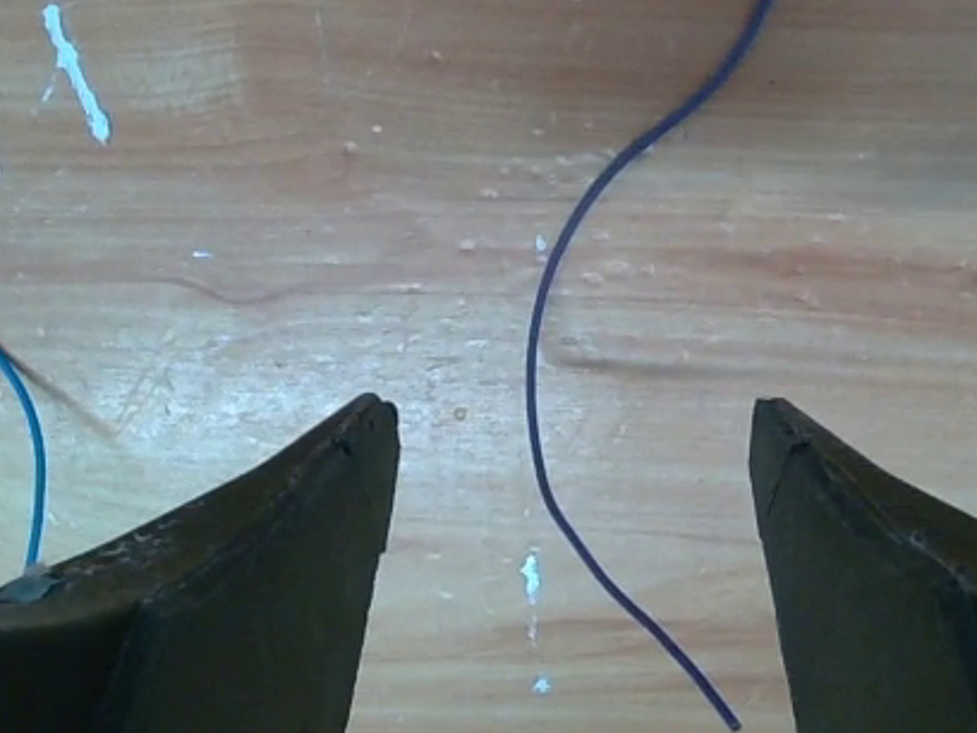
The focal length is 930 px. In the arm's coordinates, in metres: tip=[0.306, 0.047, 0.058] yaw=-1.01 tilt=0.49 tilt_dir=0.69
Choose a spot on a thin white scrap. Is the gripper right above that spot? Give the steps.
Thin white scrap: pixel (65, 49)
Spot straight below the gripper: (560, 312)
Error right in the picture ≈ -0.094 m
Error up in the picture ≈ 0.051 m
Picture right, in the arm's axes = (cos(yaw), sin(yaw)) = (cos(-1.01), sin(-1.01)) = (0.532, -0.847)
Picture up, in the arm's axes = (-sin(yaw), cos(yaw)) = (0.847, 0.532)
Move = error right × picture right + error up × picture up = -0.094 × (0.532, -0.847) + 0.051 × (0.847, 0.532) = (-0.007, 0.107) m
Goal = tip + move = (0.306, 0.047) + (-0.007, 0.107) = (0.299, 0.154) m
Length of the move = √((-0.007)² + 0.107²) = 0.107 m
Lined up (within 0.02 m)? 0.107 ≥ 0.02, so no
